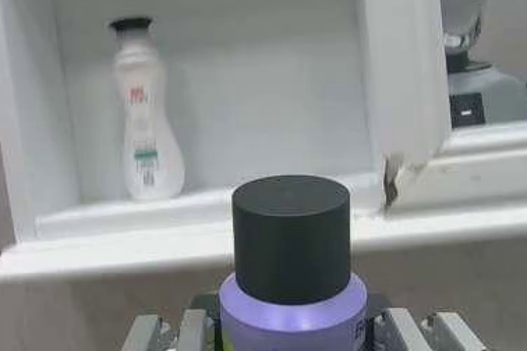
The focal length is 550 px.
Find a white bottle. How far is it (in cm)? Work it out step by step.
Position in the image: (154, 162)
Edge pixels: (140, 17), (156, 200)
Span in the image = √((156 - 140)² + (200 - 17)²) = 184 px
Actual span ≈ 15.5 cm
Distance = focal length · actual span / span in the image = 550 · 15.5 / 184 = 46.3 cm
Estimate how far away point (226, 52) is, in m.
0.519
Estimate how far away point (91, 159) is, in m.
0.533
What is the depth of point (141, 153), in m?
0.470
